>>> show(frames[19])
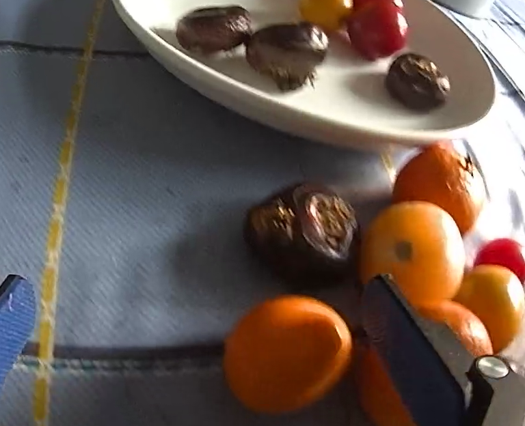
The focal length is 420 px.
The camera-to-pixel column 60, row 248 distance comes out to 141mm.
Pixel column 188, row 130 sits 192mm from the camera.
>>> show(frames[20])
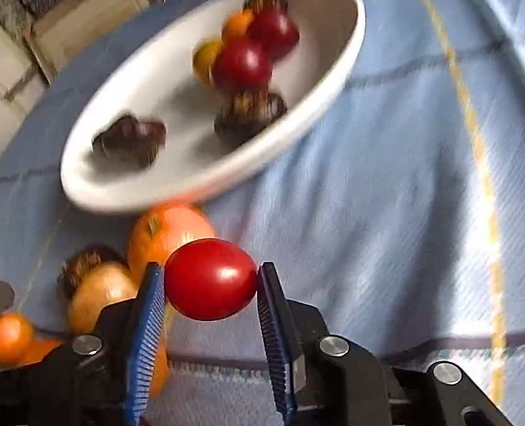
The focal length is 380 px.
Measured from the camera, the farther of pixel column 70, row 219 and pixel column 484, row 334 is pixel column 70, row 219.
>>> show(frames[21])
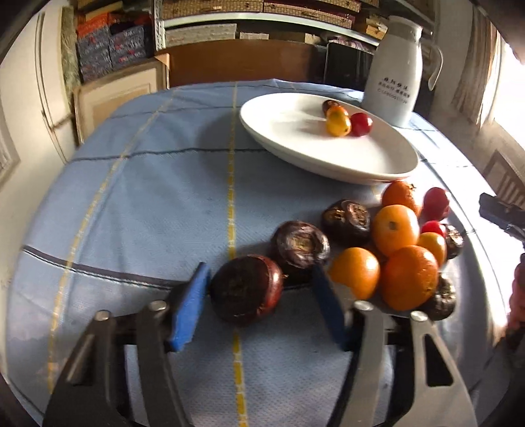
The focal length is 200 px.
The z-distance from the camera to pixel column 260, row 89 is 432mm.
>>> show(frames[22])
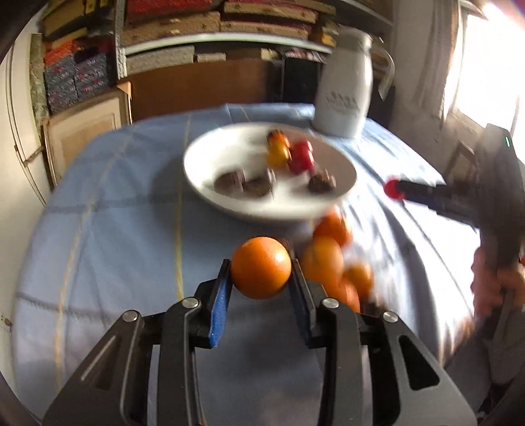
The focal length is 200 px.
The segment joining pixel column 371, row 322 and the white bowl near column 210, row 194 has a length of 186mm.
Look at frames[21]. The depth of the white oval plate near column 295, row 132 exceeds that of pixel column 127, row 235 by 116mm.
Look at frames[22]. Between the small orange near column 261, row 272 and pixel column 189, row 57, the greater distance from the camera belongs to pixel column 189, row 57.
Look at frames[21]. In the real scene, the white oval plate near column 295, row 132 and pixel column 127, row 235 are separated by 243mm, point to point.
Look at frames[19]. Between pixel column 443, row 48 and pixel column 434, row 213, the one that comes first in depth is pixel column 434, row 213.
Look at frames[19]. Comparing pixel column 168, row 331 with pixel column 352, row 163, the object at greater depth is pixel column 352, row 163.
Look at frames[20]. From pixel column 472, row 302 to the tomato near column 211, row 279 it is 95mm.
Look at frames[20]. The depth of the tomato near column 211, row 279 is 113mm.
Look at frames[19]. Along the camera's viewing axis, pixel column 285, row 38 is 188mm out.
